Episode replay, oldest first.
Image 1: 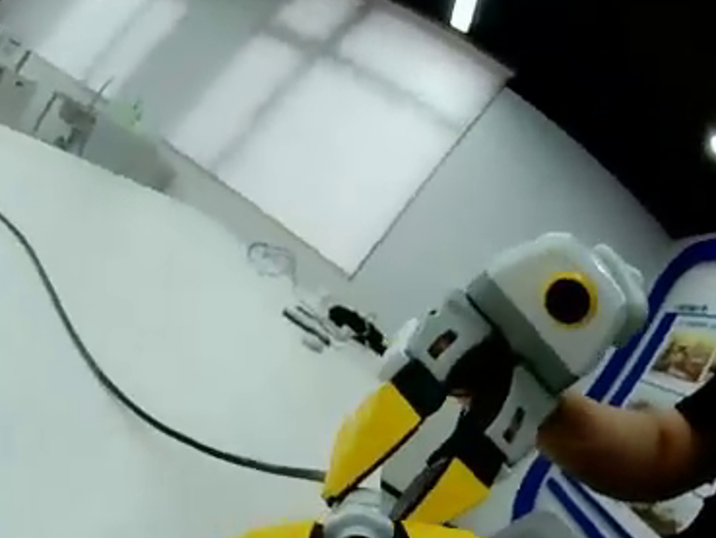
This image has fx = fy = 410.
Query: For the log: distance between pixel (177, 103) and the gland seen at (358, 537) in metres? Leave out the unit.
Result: 3.36
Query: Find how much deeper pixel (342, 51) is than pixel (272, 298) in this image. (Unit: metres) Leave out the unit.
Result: 1.45
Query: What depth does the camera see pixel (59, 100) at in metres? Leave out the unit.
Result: 2.55
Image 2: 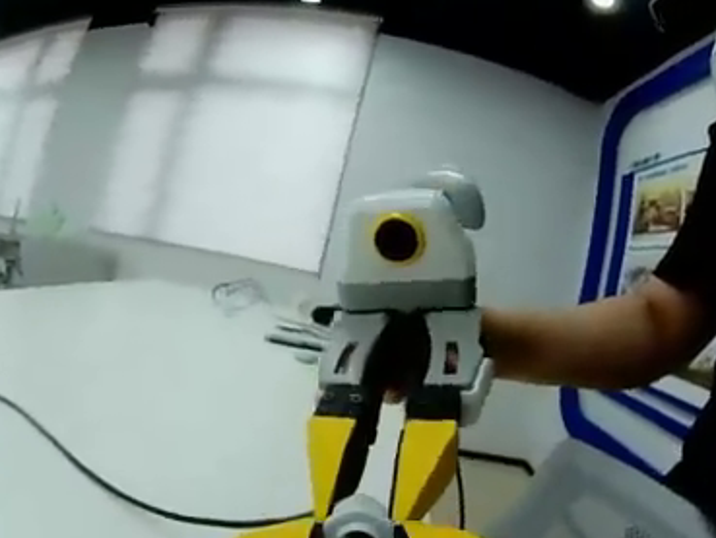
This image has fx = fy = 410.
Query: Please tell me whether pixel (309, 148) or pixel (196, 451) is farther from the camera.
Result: pixel (309, 148)
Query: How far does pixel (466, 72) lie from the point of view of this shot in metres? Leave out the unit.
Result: 2.52
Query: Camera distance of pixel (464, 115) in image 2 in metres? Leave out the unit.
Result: 2.53
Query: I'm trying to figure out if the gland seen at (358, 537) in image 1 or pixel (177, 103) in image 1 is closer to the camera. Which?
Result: gland seen at (358, 537) in image 1
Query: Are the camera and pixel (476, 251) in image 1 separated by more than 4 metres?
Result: No
